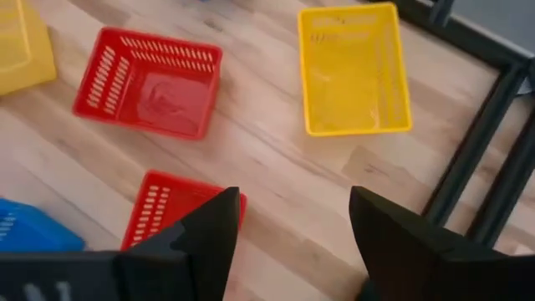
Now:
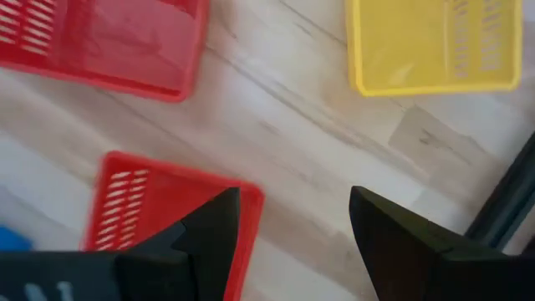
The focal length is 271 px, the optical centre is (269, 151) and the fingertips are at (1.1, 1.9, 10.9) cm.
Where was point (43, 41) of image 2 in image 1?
[114, 106]
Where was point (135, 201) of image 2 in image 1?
[160, 210]
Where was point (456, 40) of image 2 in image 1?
[380, 101]
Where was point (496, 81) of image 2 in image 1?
[401, 126]
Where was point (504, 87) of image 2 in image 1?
[404, 129]
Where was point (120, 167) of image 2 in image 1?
[154, 181]
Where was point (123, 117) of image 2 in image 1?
[158, 154]
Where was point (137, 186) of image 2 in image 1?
[163, 197]
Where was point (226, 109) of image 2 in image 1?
[227, 148]
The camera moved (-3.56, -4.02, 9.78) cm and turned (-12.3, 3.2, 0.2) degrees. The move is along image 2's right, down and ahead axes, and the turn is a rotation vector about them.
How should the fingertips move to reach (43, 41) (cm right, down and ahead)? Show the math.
Same point in image 1: (114, 106)
Lens distortion: small
Corrected for the turn = (114, 106) rotated by (12.3, -3.2, -0.2) degrees = (82, 41)
Parallax in x = 82 - 43 = 39 px
Pixels from centre = 82 - 269 = -187 px
Depth = (focal length * move right - pixels from centre * move ahead) / parallax = (271 * (-3.56) - (-187) * 9.78) / 39 = (-964.76 - (-1828.86)) / 39 = 864.1 / 39 = 22.2 cm
Right of the camera: about -18.8 cm
Down from the camera: about -9.2 cm
From the fingertips = (right, down, depth) - fingertips = (-18.8, -9.2, 22.2) - (1.1, 1.9, 10.9) = (-19.9, -11.1, 11.3) cm
Between the fingers? no
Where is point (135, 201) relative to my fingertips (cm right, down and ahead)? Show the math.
Same point in image 1: (160, 210)
Lens distortion: small
Corrected for the turn = (160, 210) rotated by (12.3, -3.2, -0.2) degrees = (145, 152)
Parallax in y = 152 - 201 = -49 px
Pixels from centre = 152 - 151 = 1 px
Depth = (focal length * move down - pixels from centre * move ahead) / parallax = (271 * (-4.02) - 1 * 9.78) / (-49) = (-1089.42 - 9.78) / (-49) = -1099.2 / (-49) = 22.4 cm
Right of the camera = (x - centre x) * depth / focal length = (135 - 269) * 22.4 / 271 = -11.1 cm
Down from the camera = (y - centre y) * depth / focal length = (201 - 151) * 22.4 / 271 = 4.1 cm
From the fingertips = (right, down, depth) - fingertips = (-11.1, 4.1, 22.4) - (1.1, 1.9, 10.9) = (-12.2, 2.2, 11.5) cm
Between the fingers? no
